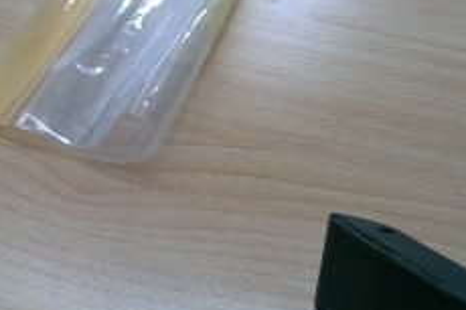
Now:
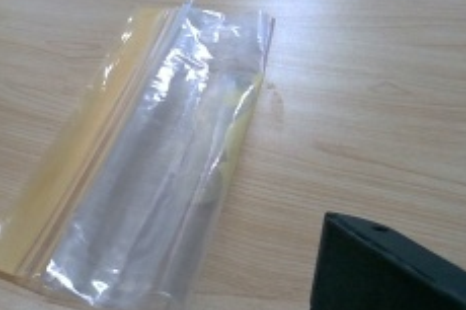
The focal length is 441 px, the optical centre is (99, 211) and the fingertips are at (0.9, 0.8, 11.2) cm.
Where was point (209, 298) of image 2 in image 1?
[191, 148]
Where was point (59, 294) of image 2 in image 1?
[39, 142]
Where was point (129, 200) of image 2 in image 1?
[111, 59]
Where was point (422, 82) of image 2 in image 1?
out of view
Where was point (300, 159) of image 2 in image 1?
[293, 27]
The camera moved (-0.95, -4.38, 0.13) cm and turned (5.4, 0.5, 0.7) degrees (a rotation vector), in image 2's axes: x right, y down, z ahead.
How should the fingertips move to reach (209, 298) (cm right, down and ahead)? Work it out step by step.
Same point in image 1: (191, 148)
Lens distortion: small
Without the rotation = (191, 148) rotated by (-5.4, -0.5, -0.7) degrees = (186, 189)
Disparity in y = 189 - 298 = -109 px
Pixels from centre = 189 - 211 = -22 px
Depth = (focal length * move down - pixels from centre * move ahead) / disparity = (441 * (-4.38) - (-22) * 0.13) / (-109) = (-1931.58 - (-2.86)) / (-109) = -1928.72 / (-109) = 17.7 cm
Right of the camera = (x - centre x) * depth / focal length = (209 - 99) * 17.7 / 441 = 4.4 cm
Down from the camera = (y - centre y) * depth / focal length = (298 - 211) * 17.7 / 441 = 3.5 cm
Offset = (right, down, depth) - fingertips = (4.4, 3.5, 17.7) - (0.9, 0.8, 11.2) = (3.5, 2.7, 6.5) cm
Between the fingers? no
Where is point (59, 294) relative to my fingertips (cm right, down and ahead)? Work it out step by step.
Same point in image 1: (39, 142)
Lens distortion: small
Without the rotation = (39, 142) rotated by (-5.4, -0.5, -0.7) degrees = (35, 185)
Disparity in y = 185 - 294 = -109 px
Pixels from centre = 185 - 211 = -26 px
Depth = (focal length * move down - pixels from centre * move ahead) / disparity = (441 * (-4.38) - (-26) * 0.13) / (-109) = (-1931.58 - (-3.38)) / (-109) = -1928.2 / (-109) = 17.7 cm
Right of the camera = (x - centre x) * depth / focal length = (59 - 99) * 17.7 / 441 = -1.6 cm
Down from the camera = (y - centre y) * depth / focal length = (294 - 211) * 17.7 / 441 = 3.3 cm
Offset = (right, down, depth) - fingertips = (-1.6, 3.3, 17.7) - (0.9, 0.8, 11.2) = (-2.5, 2.5, 6.5) cm
Between the fingers? no
